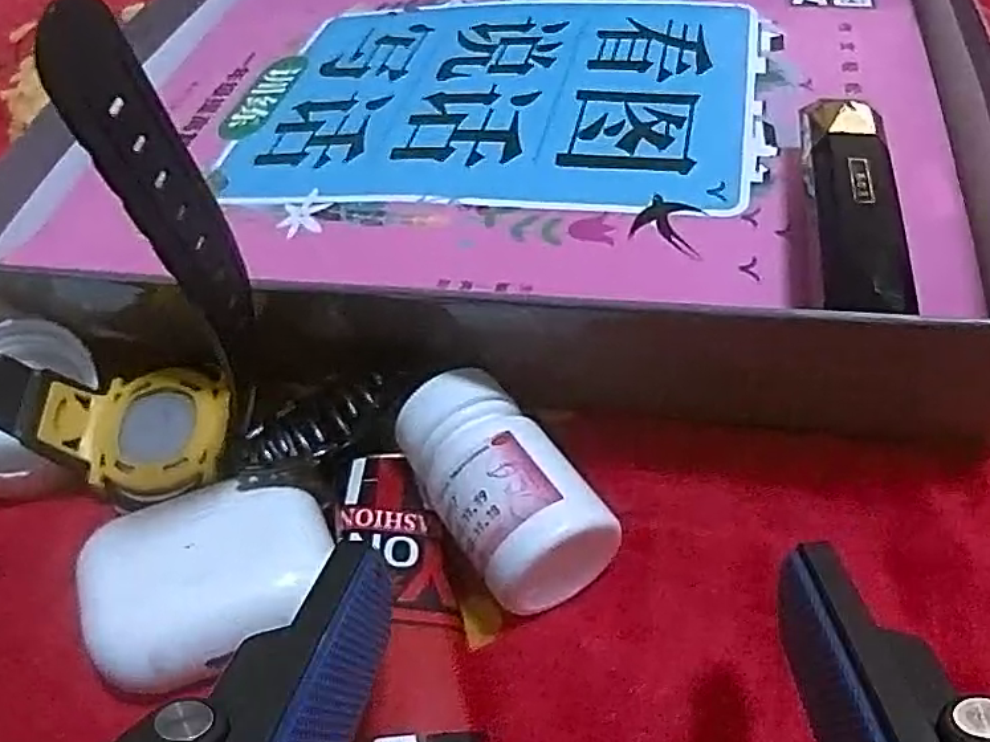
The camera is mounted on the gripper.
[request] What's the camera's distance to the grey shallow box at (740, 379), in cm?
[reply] The distance between the lens and the grey shallow box at (740, 379) is 16.1 cm.
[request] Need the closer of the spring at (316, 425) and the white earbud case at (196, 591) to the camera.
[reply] Comparing the spring at (316, 425) with the white earbud case at (196, 591), the nearer to the camera is the white earbud case.
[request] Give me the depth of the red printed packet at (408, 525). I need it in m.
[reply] From the lens, the red printed packet at (408, 525) is about 0.164 m away.
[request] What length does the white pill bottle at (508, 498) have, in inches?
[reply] The estimated length of the white pill bottle at (508, 498) is 2.1 in.
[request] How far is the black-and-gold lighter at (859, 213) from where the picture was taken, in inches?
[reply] The camera is separated from the black-and-gold lighter at (859, 213) by 6.7 in.
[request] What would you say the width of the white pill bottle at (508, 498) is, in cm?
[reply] The real width of the white pill bottle at (508, 498) is roughly 2.7 cm.
